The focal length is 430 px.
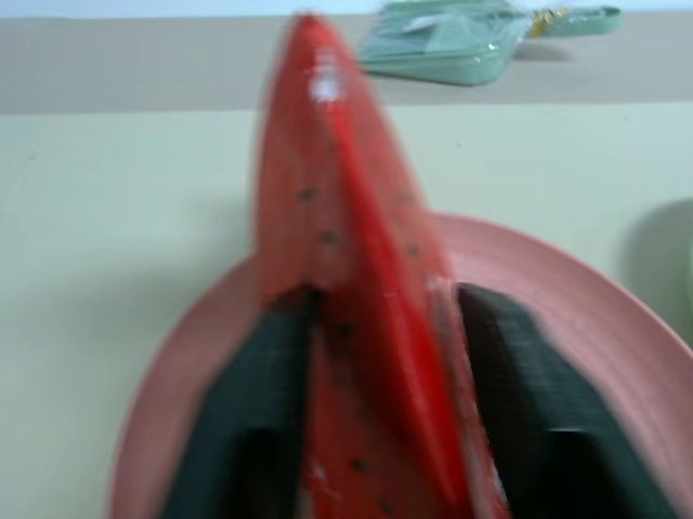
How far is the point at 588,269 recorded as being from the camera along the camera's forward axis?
0.609ft

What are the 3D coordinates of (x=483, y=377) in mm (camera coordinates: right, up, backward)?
(24, -21, -76)

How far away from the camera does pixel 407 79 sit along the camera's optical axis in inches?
14.60

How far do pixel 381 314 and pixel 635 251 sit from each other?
199 millimetres

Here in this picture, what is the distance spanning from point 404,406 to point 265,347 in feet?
0.084

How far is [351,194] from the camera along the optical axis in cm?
8.0

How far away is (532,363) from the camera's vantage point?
0.224ft

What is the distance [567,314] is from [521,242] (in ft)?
0.125

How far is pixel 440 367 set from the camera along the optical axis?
0.079 metres

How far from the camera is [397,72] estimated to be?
375 millimetres

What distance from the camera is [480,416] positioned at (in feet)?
0.253

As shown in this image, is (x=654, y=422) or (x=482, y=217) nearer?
(x=654, y=422)

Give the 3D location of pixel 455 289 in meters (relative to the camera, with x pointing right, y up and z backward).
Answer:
(0.024, -0.006, -0.094)

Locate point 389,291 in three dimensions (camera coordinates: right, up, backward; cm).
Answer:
(0.8, -0.5, -7.7)

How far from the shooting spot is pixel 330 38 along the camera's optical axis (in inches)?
3.76

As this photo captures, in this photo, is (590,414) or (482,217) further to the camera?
(482,217)

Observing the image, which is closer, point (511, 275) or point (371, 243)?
point (371, 243)

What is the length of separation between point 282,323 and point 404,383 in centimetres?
2.4

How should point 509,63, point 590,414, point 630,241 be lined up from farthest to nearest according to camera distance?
point 509,63 → point 630,241 → point 590,414

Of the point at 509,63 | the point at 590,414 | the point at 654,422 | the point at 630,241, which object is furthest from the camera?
the point at 509,63

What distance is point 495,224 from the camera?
0.203 metres

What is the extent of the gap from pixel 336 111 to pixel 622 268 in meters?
0.188

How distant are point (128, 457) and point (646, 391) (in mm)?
180
